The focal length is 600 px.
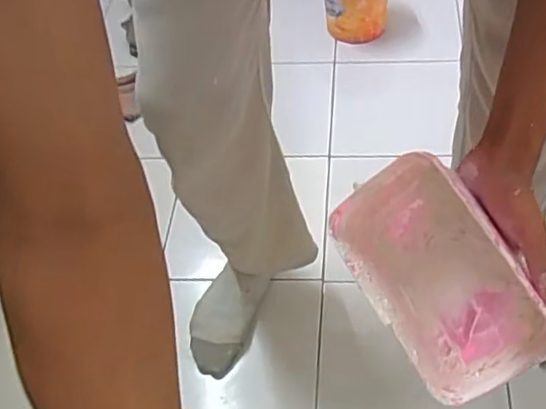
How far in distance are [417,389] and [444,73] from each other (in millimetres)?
832

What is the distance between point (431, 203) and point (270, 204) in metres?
0.360

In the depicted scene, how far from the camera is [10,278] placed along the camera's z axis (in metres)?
0.324

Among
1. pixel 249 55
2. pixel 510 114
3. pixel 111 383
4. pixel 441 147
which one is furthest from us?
pixel 441 147

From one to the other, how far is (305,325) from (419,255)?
0.516m

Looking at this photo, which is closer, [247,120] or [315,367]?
[247,120]

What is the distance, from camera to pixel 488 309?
48.1 cm

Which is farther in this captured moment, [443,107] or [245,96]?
[443,107]

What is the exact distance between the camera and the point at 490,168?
0.474 metres

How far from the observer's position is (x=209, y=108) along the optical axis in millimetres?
642

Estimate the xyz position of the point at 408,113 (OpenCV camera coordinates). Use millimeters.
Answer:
(328, -220, 1432)

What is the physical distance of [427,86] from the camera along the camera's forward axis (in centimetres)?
144.3

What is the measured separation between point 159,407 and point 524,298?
29.5cm

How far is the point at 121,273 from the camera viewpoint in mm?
328

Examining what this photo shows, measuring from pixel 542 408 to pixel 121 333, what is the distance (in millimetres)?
741

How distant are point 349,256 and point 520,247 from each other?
13.7 cm

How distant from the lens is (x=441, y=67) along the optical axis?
4.720 feet

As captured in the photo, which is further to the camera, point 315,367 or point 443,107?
point 443,107

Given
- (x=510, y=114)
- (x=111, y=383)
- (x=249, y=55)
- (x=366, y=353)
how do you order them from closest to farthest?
(x=111, y=383) → (x=510, y=114) → (x=249, y=55) → (x=366, y=353)

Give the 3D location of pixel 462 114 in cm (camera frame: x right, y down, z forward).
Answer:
(24.9, -11.8, 76.8)

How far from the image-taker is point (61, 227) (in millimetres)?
306

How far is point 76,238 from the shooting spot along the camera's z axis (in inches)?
12.23

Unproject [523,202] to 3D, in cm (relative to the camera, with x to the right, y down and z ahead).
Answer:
(19.8, -0.2, 45.1)
